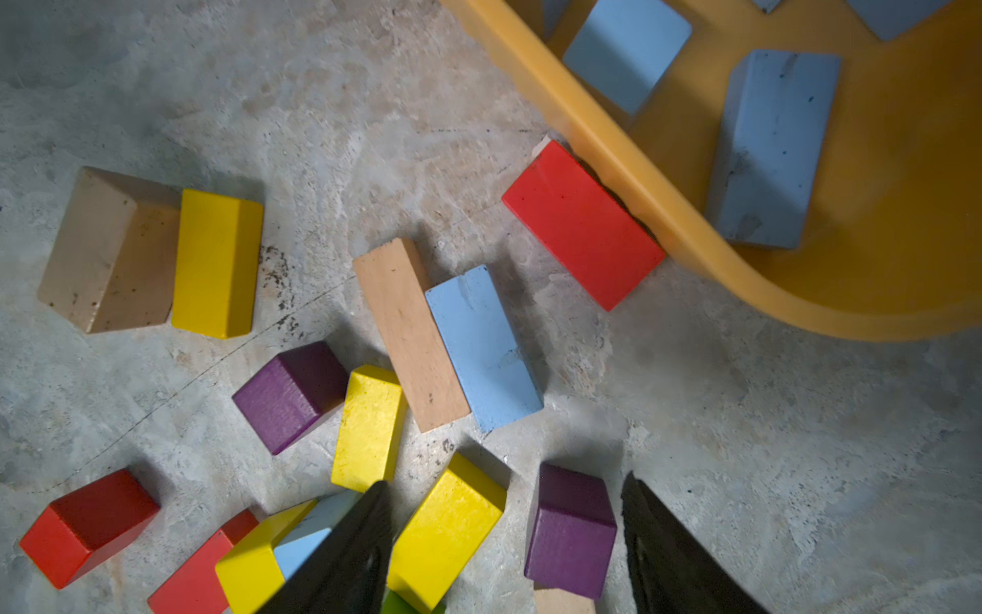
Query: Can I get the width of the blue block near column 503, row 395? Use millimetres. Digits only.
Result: 28
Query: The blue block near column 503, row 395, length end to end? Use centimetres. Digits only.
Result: 5.9
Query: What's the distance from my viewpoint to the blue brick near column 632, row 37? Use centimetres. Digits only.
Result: 10.9
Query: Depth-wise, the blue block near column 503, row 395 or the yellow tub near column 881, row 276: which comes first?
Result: yellow tub
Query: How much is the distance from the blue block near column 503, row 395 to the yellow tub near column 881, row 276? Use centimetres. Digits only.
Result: 12.1
